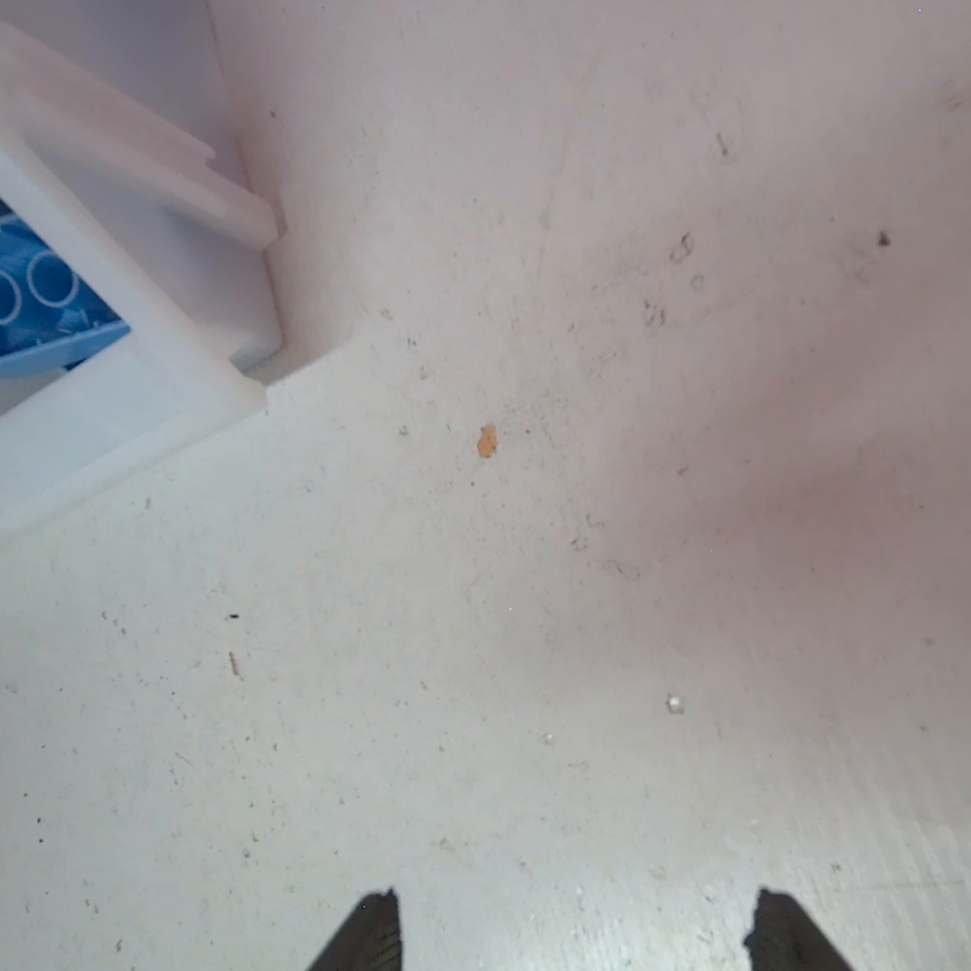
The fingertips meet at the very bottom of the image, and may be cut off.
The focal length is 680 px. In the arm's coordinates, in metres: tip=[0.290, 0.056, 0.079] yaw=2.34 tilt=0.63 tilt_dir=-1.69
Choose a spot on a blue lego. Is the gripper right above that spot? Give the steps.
Blue lego: pixel (28, 323)
Where the gripper would land: (683, 781)
Gap right in the picture ≈ -0.164 m
Gap up in the picture ≈ 0.106 m
Picture right, in the arm's axes = (cos(yaw), sin(yaw)) = (cos(2.34), sin(2.34)) = (-0.696, 0.718)
Picture up, in the arm's axes = (-sin(yaw), cos(yaw)) = (-0.718, -0.696)
Move = gap right × picture right + gap up × picture up = -0.164 × (-0.696, 0.718) + 0.106 × (-0.718, -0.696) = (0.038, -0.192) m
Goal = tip + move = (0.290, 0.056) + (0.038, -0.192) = (0.328, -0.136) m
Distance to move = √(0.038² + (-0.192)²) = 0.196 m
Lined up (within 0.02 m)? 0.196 ≥ 0.02, so no
